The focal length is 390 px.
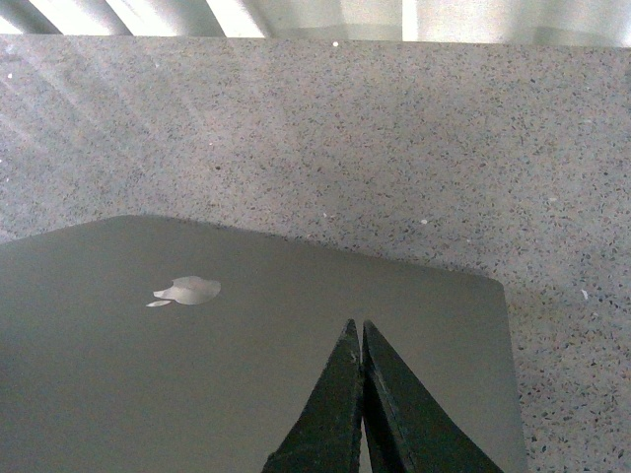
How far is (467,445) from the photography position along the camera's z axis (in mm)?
61

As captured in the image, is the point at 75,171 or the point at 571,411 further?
the point at 75,171

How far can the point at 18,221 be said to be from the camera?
387 mm

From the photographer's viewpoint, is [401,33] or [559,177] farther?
[401,33]

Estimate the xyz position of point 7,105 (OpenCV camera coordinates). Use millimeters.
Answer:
(-376, -165, 474)

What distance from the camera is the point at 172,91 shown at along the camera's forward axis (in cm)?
40.7

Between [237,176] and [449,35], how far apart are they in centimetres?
22.0

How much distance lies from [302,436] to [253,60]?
0.398 metres

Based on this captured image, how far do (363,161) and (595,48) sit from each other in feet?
0.654

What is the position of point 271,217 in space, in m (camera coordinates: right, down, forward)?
(-0.035, -0.019, 0.313)

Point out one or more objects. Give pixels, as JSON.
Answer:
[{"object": "lid", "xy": [119, 385]}, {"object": "pale apple logo", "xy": [185, 290]}]

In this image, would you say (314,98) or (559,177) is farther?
(314,98)

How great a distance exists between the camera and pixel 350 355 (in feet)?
0.270

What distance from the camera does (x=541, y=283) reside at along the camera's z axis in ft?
0.797

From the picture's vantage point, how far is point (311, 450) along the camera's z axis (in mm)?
60

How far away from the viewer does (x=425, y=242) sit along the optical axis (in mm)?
273

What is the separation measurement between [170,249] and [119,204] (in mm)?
89

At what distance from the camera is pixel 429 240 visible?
0.895 feet
